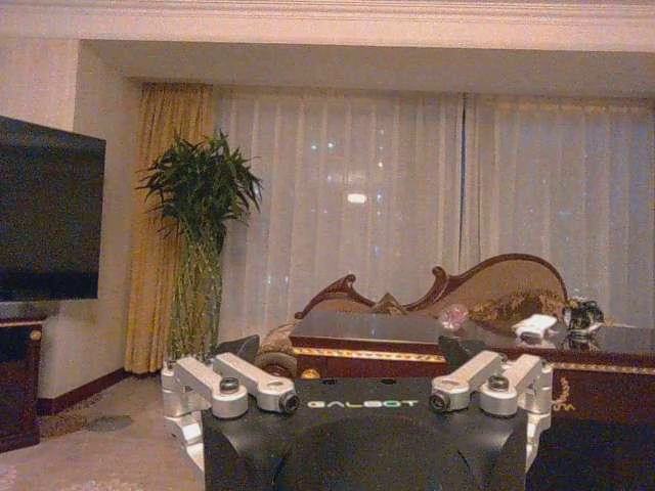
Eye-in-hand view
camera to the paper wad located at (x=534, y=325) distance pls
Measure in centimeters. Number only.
110.2
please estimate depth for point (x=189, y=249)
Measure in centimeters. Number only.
252.4
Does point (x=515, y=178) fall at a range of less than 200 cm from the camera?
No
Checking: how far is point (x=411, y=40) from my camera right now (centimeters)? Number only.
241.6
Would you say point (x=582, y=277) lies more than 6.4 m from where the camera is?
No
